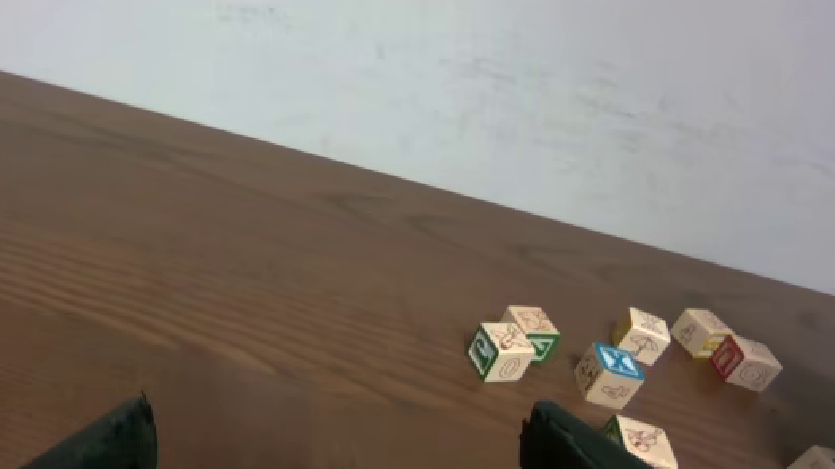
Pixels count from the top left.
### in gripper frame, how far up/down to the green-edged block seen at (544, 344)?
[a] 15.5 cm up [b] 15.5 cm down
b

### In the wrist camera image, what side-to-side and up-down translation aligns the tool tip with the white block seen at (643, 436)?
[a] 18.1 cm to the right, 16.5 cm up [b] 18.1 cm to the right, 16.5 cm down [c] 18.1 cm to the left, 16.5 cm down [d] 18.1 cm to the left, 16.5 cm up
b

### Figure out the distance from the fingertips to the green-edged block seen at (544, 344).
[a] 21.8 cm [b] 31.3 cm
b

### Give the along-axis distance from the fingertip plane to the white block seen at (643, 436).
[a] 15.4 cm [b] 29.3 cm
a

